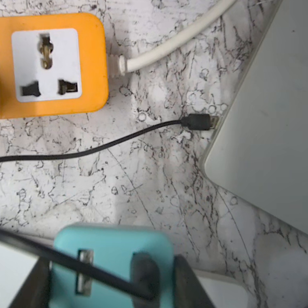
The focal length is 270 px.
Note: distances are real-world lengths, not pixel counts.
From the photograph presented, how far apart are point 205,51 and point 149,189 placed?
93 millimetres

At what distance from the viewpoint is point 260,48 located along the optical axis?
18.0 centimetres

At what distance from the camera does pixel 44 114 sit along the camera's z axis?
133mm

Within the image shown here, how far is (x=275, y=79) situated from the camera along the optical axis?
18.5cm

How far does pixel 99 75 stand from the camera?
0.14 meters

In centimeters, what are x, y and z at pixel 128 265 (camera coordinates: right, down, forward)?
(-0.9, 3.3, 9.2)

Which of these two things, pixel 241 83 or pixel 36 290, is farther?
pixel 241 83

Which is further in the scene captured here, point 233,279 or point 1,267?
point 233,279

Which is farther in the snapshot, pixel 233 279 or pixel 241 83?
pixel 233 279

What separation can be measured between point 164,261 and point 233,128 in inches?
4.35

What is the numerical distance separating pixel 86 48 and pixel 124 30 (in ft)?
0.14

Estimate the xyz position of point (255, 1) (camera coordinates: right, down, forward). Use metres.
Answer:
(0.067, -0.097, 0.186)

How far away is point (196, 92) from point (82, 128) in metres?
0.08

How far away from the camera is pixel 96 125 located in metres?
0.17

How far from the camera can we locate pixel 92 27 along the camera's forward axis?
0.13 m

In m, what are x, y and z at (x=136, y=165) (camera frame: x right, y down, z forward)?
(-0.013, 0.006, 0.182)

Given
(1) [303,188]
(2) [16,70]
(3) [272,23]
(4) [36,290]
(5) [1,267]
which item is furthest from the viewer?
(1) [303,188]

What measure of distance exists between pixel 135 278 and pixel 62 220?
10.3 centimetres

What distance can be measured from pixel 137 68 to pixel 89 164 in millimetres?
65

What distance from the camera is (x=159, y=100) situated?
179 mm

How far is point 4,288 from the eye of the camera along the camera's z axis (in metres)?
0.16

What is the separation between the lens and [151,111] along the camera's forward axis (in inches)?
7.04

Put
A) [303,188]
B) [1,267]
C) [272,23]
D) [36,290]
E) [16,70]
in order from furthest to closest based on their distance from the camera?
[303,188]
[272,23]
[1,267]
[16,70]
[36,290]
